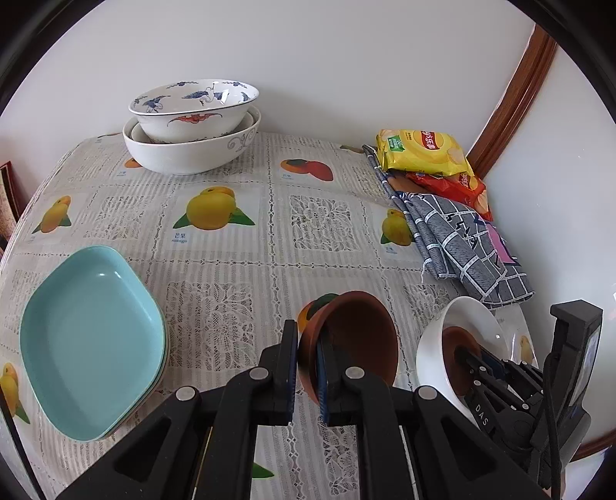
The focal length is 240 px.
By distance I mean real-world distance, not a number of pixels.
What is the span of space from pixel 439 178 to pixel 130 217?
502 mm

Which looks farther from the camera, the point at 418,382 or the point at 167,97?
the point at 167,97

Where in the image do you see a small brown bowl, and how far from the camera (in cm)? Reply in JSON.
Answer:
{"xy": [357, 339], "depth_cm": 13.2}

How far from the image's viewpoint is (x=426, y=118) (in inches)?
16.14

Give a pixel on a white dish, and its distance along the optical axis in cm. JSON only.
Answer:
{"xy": [435, 346], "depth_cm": 16.5}

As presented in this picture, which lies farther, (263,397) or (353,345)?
(353,345)

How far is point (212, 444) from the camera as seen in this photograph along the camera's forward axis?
44mm

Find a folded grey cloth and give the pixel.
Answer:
(462,239)

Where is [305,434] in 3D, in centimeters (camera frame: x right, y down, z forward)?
(0.1, 13.1, 15.3)

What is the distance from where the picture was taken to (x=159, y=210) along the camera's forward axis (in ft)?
0.744

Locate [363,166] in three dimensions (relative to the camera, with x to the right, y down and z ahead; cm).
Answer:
(10.9, -18.7, 39.9)

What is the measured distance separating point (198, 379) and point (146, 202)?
209 millimetres

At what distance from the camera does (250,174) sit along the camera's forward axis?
11.75 inches

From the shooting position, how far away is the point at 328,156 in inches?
15.18

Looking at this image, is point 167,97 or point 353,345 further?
point 167,97

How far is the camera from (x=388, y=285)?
0.256m

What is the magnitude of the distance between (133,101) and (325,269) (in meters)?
0.341

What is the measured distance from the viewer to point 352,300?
125 mm

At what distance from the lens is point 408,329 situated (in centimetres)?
23.1

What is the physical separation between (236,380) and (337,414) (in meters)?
0.035
